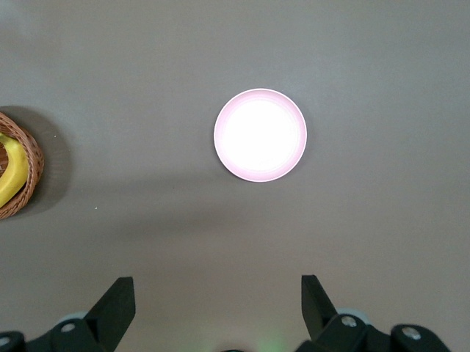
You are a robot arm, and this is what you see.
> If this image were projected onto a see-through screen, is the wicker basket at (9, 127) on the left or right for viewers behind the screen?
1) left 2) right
2)
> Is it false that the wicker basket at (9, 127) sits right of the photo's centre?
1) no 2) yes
2)
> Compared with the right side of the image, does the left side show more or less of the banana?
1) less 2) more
2)
